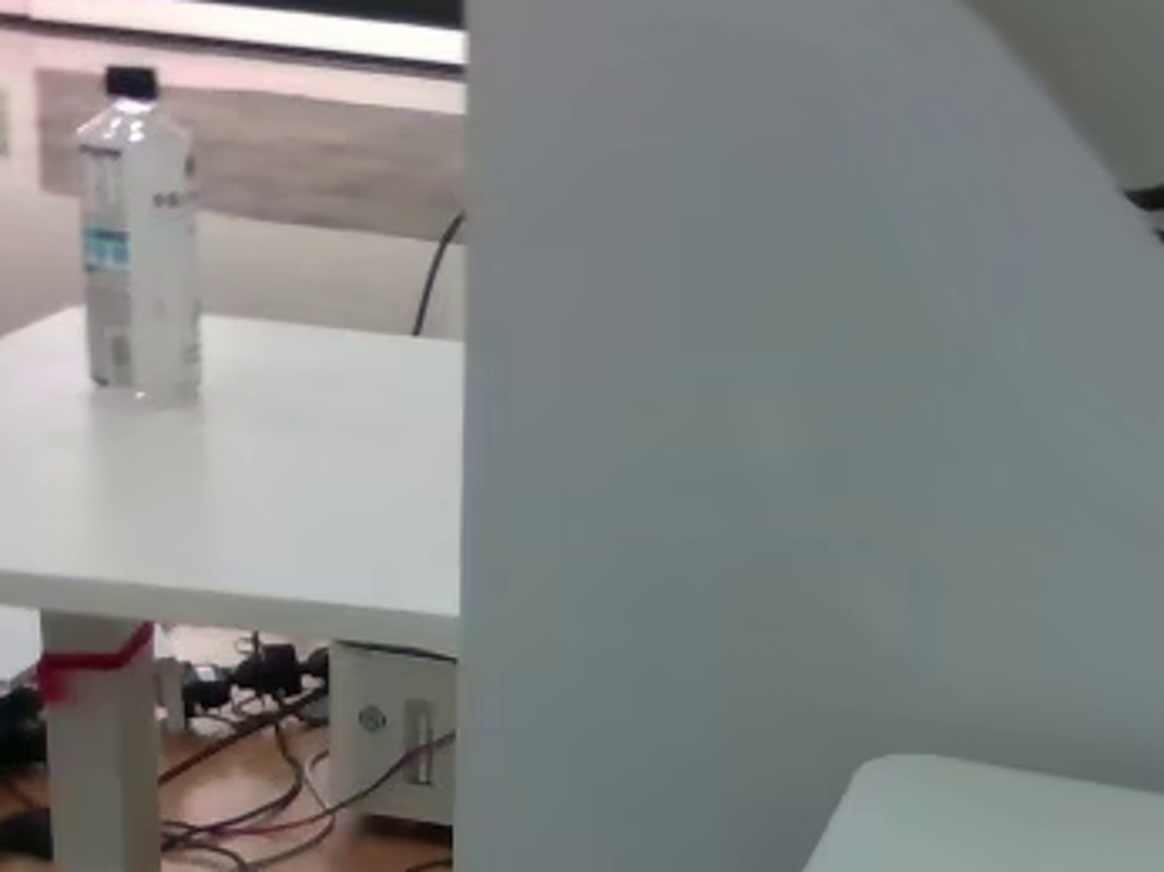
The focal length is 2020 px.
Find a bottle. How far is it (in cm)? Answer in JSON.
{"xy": [135, 243], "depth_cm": 99.6}
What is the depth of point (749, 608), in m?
0.751
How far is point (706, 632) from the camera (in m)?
0.755
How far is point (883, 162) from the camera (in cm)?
68.7
